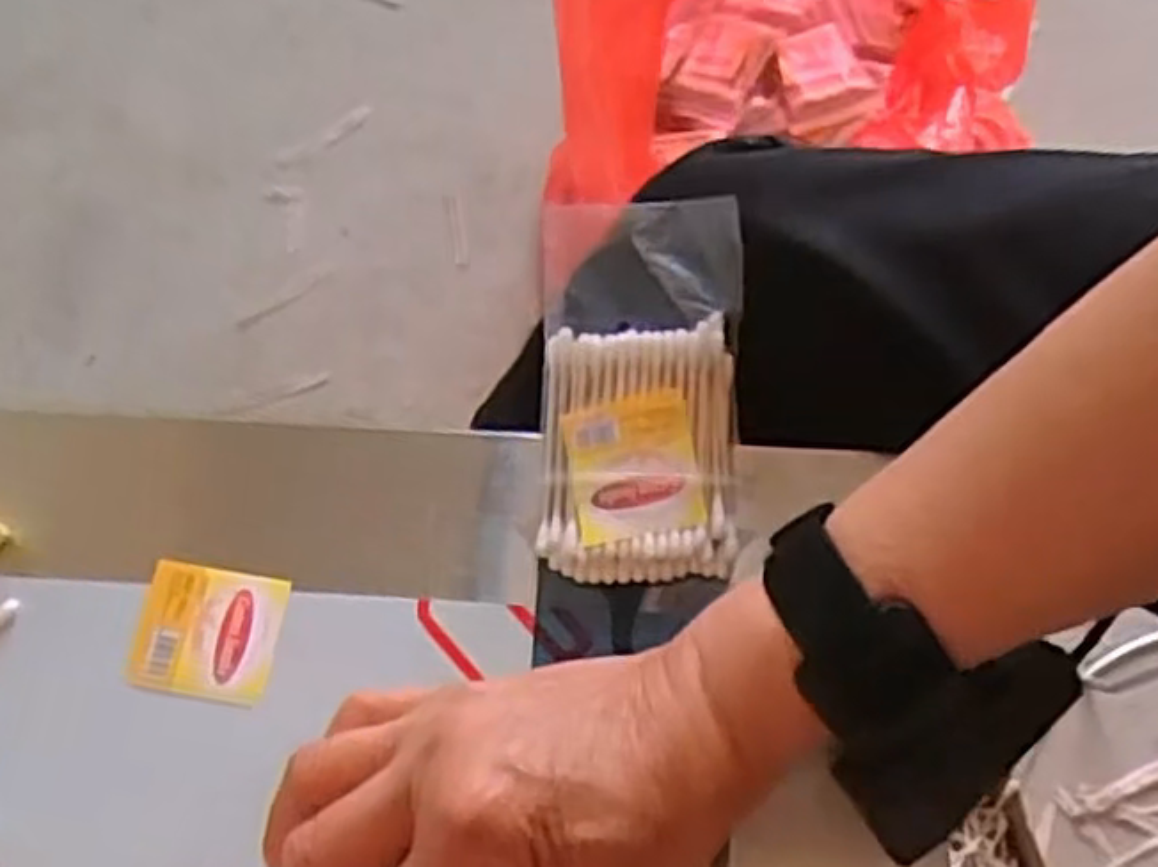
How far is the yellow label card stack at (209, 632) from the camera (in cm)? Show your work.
Edges: (137, 621), (276, 646)
Real span ≈ 4.3 cm
Span in the image = √((276 − 137)² + (646 − 621)²) = 141 px
Focal length ≈ 1190 px
Distance from the camera = focal length × real span / span in the image = 1190 × 4.3 / 141 = 36.3 cm
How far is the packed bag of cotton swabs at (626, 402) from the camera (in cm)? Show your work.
Edges: (637, 203), (631, 653)
Real span ≈ 14.3 cm
Span in the image = √((637 − 631)² + (653 − 203)²) = 450 px
Distance from the camera = focal length × real span / span in the image = 1190 × 14.3 / 450 = 37.8 cm
